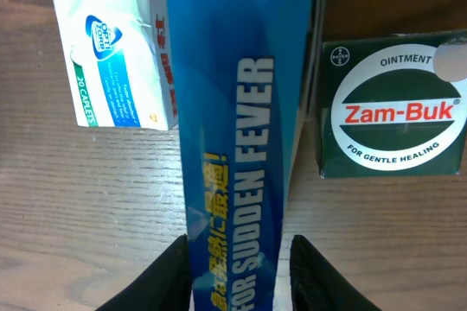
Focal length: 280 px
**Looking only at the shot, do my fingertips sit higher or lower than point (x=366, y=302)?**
Higher

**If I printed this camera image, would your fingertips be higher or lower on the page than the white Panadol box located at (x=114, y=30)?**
Lower

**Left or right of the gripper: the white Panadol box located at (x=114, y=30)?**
left

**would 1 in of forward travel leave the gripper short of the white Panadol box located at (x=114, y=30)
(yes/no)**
Yes

